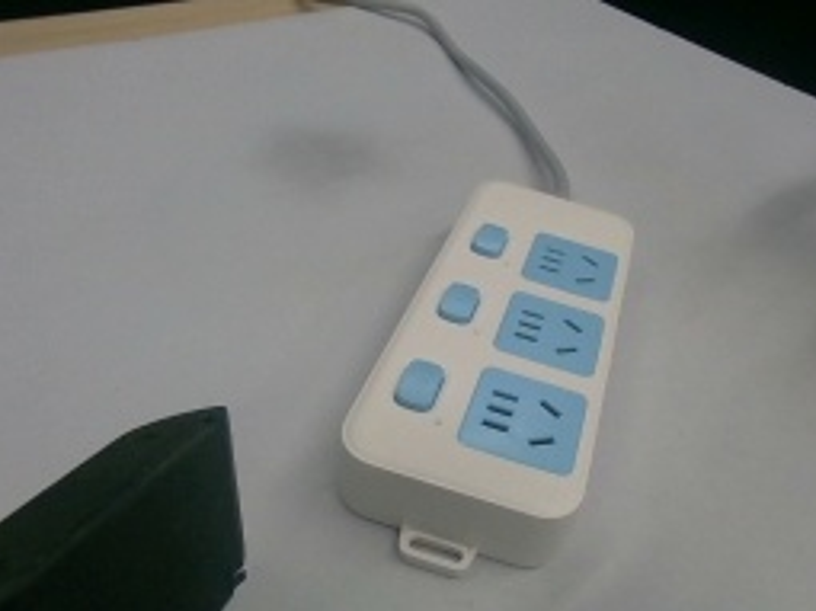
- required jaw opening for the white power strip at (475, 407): 6.9 cm
